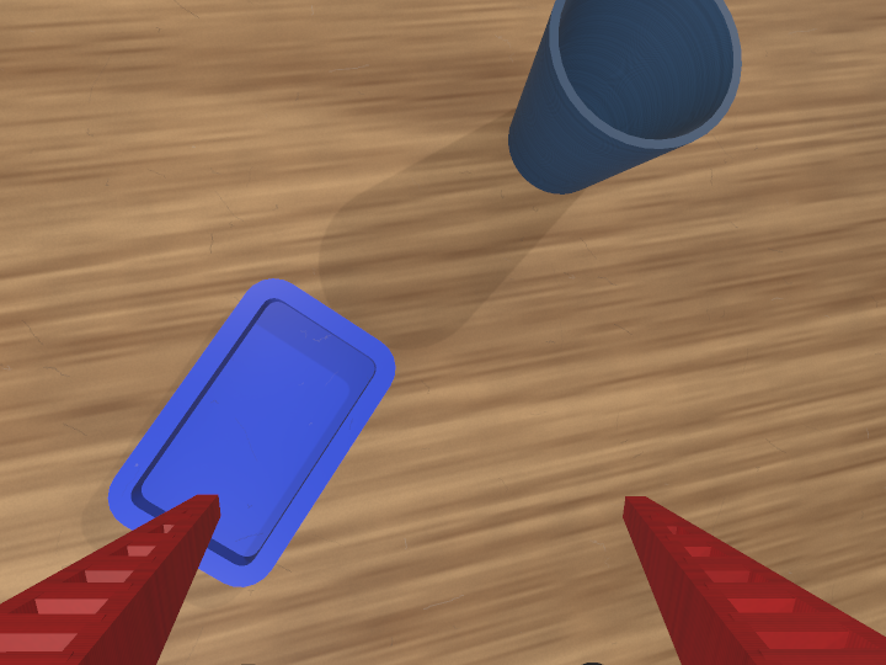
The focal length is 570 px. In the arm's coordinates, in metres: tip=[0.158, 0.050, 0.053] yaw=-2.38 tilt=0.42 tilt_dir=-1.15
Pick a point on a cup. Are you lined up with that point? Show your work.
Cup: at (624, 84)
Where the gripper would land: (378, 434)
Gap right in the picture ≈ 0.096 m
Gap up in the picture ≈ 0.144 m
Picture right, in the arm's axes = (cos(yaw), sin(yaw)) = (cos(-2.38), sin(-2.38)) = (-0.724, -0.690)
Picture up, in the arm's axes = (-sin(yaw), cos(yaw)) = (0.690, -0.724)
Move = gap right · picture right + gap up · picture up = 0.096 · (-0.724, -0.690) + 0.144 · (0.690, -0.724) = (0.030, -0.170) m
New position = tip + move = (0.158, 0.050) + (0.030, -0.170) = (0.188, -0.120) m
Length of the move = √(0.030² + (-0.170)²) = 0.173 m
Lined up (within 0.02 m)? 0.173 ≥ 0.02, so no
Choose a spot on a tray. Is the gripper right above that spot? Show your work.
Tray: at (257, 426)
Where the gripper would land: (378, 434)
Gap right in the picture ≈ -0.047 m
Gap up in the picture ≈ 0.004 m
Picture right, in the arm's axes = (cos(yaw), sin(yaw)) = (cos(-2.38), sin(-2.38)) = (-0.724, -0.690)
Picture up, in the arm's axes = (-sin(yaw), cos(yaw)) = (0.690, -0.724)
Move = gap right · picture right + gap up · picture up = -0.047 · (-0.724, -0.690) + 0.004 · (0.690, -0.724) = (0.037, 0.030) m
New position = tip + move = (0.158, 0.050) + (0.037, 0.030) = (0.195, 0.080) m
Length of the move = √(0.037² + 0.030²) = 0.048 m
Lined up (within 0.02 m)? 0.048 ≥ 0.02, so no
